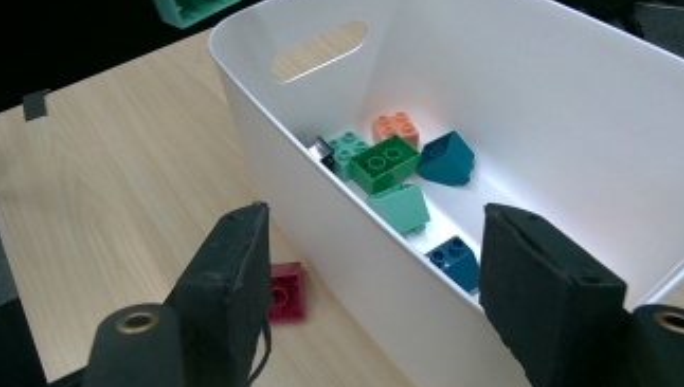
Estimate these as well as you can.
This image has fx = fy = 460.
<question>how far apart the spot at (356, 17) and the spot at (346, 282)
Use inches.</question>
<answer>7.6 in</answer>
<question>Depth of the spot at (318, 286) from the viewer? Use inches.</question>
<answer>12.7 in</answer>
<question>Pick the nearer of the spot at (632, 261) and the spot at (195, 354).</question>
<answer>the spot at (195, 354)</answer>
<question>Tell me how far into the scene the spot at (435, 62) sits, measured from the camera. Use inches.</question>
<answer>14.3 in</answer>
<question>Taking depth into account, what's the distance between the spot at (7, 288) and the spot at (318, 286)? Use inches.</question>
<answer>41.7 in</answer>
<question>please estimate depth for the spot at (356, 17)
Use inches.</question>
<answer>13.2 in</answer>
